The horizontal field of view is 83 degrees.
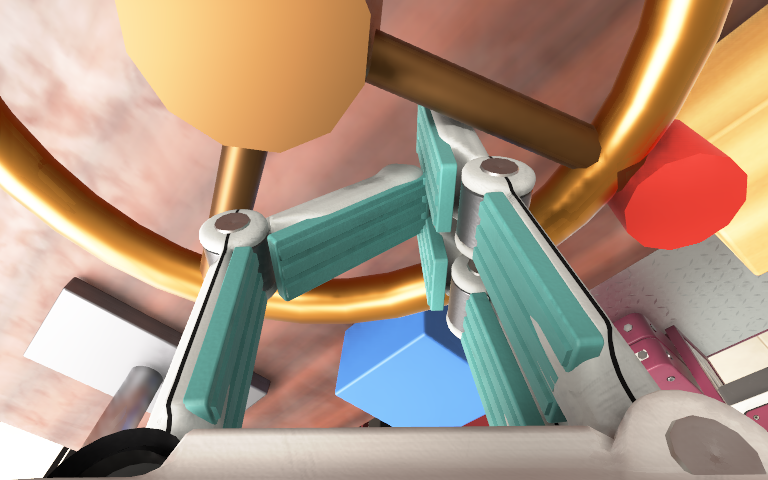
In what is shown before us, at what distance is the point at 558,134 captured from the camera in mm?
105

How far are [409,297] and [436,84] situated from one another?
66 mm

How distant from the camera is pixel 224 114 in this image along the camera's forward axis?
3.54 inches

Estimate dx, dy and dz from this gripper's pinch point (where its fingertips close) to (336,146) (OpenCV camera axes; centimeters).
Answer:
(-2.9, -4.0, 12.7)

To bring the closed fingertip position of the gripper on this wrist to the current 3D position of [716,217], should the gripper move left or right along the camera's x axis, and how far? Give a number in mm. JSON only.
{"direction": "right", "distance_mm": 83}

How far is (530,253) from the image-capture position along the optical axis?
6.7cm

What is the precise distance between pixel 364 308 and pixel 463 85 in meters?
0.076

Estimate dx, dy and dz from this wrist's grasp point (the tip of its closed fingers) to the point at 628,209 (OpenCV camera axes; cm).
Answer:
(6.1, 0.8, -2.0)

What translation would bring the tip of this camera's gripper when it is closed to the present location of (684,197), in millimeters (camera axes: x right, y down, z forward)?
(73, 5, -23)

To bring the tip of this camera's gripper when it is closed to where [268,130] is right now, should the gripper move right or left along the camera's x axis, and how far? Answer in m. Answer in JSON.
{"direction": "left", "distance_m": 0.025}

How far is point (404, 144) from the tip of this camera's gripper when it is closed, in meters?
0.131

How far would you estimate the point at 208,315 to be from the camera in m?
0.075

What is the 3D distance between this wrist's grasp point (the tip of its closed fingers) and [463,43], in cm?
13.0

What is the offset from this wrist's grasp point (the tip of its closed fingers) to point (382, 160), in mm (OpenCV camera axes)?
(-1, -32, 131)

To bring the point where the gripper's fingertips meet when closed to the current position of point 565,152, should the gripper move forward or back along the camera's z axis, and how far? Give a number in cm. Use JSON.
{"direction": "back", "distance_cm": 2.2}

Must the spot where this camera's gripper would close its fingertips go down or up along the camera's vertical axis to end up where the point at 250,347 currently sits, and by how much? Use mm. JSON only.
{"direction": "down", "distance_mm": 37}

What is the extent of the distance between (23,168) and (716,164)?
179 mm

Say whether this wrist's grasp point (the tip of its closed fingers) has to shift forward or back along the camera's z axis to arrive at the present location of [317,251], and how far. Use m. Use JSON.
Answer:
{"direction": "back", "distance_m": 0.028}

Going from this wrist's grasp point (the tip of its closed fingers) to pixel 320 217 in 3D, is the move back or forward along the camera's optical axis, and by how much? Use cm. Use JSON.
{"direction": "back", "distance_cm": 3.0}

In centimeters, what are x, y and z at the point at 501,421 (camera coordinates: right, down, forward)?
(2.2, 3.4, 8.1)
